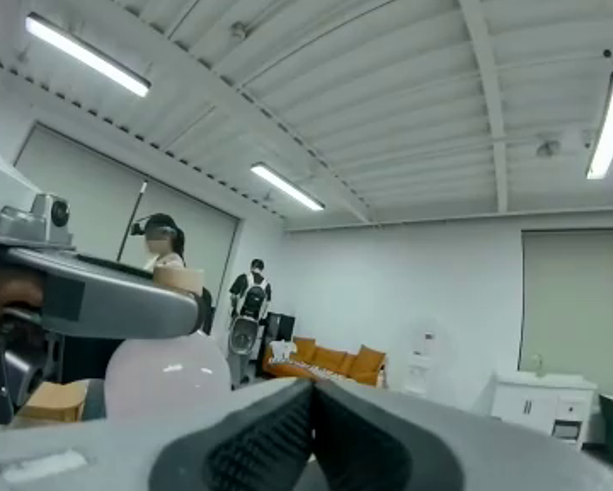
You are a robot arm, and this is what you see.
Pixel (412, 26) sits 1.41 m from the camera.
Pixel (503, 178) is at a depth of 2.43 m.
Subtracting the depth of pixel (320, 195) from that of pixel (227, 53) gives -2.40 m.
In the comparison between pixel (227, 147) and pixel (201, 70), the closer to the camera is pixel (201, 70).
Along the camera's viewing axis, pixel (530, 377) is 2.19 m out.
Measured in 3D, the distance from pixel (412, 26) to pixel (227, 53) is 1.52 m.
